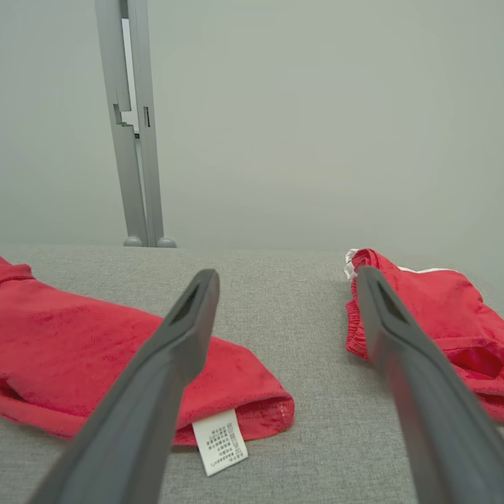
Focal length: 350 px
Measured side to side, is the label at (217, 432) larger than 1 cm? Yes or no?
yes
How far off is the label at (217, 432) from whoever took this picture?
206 mm
